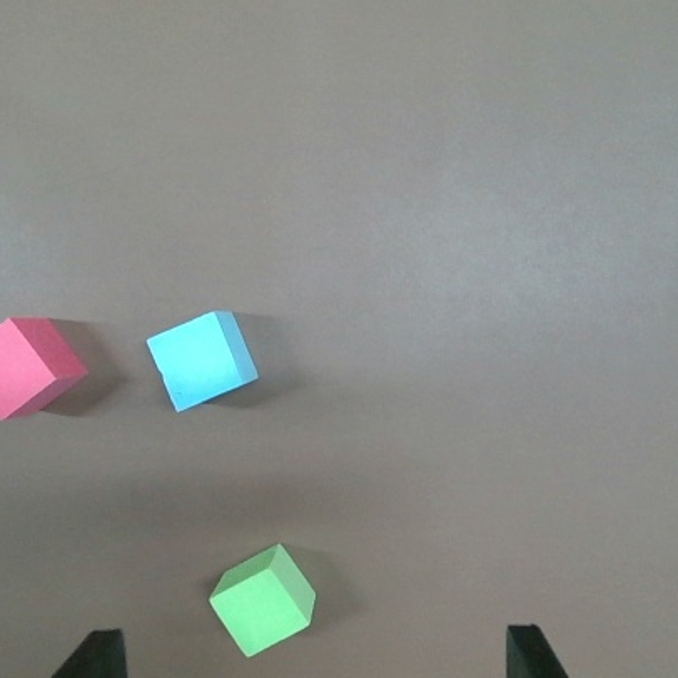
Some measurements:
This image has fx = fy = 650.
Tapping the light blue block at pixel (201, 358) on its left side as the camera sees it: will that move the light blue block at pixel (201, 358) away from the red block at pixel (19, 366)? Return JSON.
Answer:
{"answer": "yes"}
Suppose the image is rotated so its left edge becomes the top edge. Would the light blue block at pixel (201, 358) be above or below the red block at pixel (19, 366)? Return JSON.
Answer:
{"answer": "below"}
